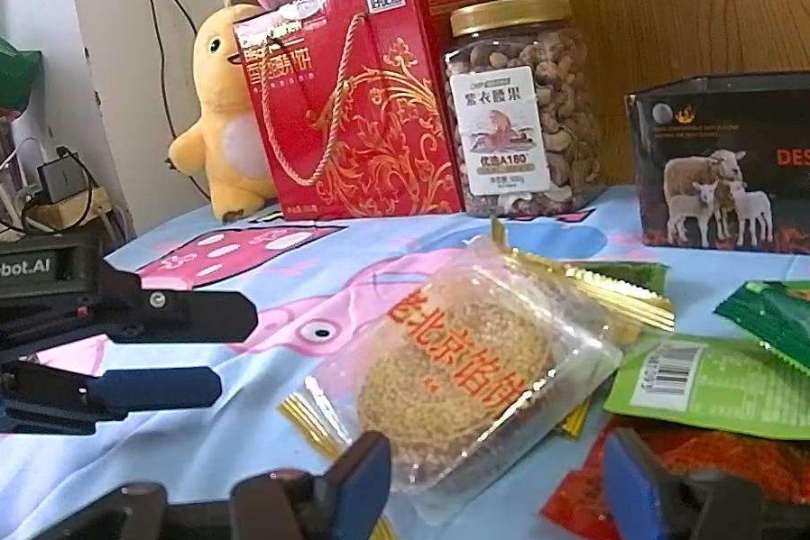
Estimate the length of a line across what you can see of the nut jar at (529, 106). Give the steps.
Physical span ~ 10.5 cm
Edges: (452, 119), (592, 97)
Span in pixels = sqrt((592 - 452)**2 + (119 - 97)**2) = 142 px
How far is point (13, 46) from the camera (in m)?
0.77
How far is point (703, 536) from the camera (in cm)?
7.2
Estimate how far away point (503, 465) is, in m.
0.20
